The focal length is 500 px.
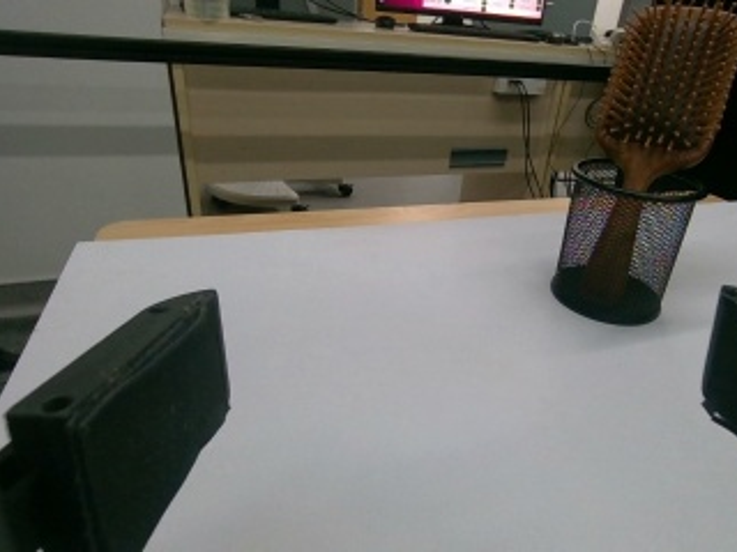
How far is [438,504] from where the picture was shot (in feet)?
0.696

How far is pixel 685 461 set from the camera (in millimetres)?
234

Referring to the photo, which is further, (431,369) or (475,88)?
(475,88)

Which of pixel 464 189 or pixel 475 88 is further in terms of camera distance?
pixel 464 189

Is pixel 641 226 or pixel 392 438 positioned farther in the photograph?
pixel 641 226

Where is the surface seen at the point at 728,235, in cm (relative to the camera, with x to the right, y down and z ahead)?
(38.9, -4.4, 50.5)

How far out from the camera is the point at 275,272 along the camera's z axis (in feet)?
1.290

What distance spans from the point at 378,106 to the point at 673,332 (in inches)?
49.66

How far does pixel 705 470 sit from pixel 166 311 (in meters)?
0.261

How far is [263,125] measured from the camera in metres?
1.407

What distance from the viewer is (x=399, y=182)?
2.514m

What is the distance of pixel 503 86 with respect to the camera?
1.510 metres

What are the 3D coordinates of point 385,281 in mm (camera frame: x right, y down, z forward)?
(14, 4, 386)

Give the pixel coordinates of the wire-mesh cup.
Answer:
(625, 247)

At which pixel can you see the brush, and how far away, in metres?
[666, 86], 0.331 metres

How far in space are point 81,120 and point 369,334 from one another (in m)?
1.224

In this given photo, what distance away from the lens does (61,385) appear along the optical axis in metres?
0.064

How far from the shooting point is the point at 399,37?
1364mm

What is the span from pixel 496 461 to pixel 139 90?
4.297 ft
